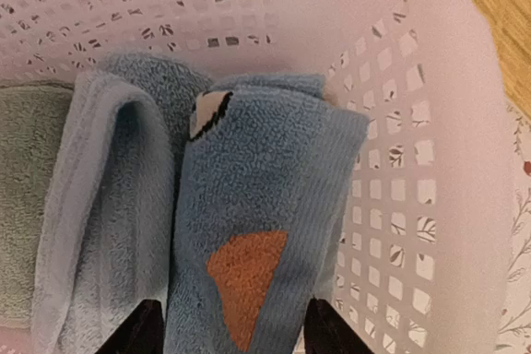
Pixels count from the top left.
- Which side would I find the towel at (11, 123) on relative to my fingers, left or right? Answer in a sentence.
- Horizontally, the towel at (11, 123) is offset from the gripper to the left.
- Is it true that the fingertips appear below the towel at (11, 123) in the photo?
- Yes.
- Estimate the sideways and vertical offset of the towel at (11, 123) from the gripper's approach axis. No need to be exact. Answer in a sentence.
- The gripper should go 11 centimeters to the left and 4 centimeters up.
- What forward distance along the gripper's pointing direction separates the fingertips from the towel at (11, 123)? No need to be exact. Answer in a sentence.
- The forward offset of the towel at (11, 123) from the gripper's fingertips along the tool axis is 7 centimeters.
